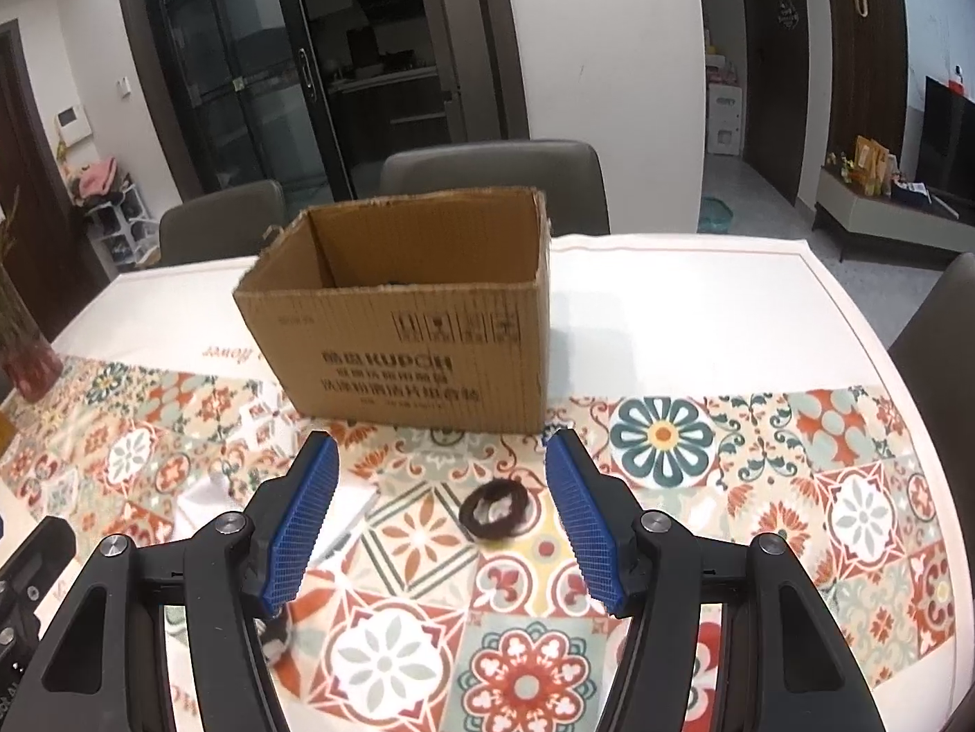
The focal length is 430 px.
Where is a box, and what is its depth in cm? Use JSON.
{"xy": [406, 309], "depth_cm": 26.7}
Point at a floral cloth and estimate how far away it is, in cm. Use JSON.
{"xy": [433, 638], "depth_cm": 22.0}
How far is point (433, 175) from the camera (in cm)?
66.3
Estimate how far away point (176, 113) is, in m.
1.487
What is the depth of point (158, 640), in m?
0.051
